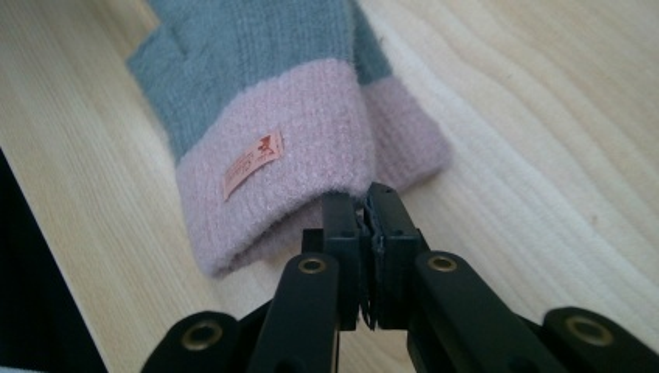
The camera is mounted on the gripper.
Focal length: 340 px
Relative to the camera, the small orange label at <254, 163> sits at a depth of 129mm.
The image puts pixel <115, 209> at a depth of 172mm.
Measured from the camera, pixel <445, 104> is 164mm away.
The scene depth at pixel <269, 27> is 142mm.
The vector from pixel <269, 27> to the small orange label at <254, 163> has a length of 60mm.
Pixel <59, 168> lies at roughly 180mm from the camera.
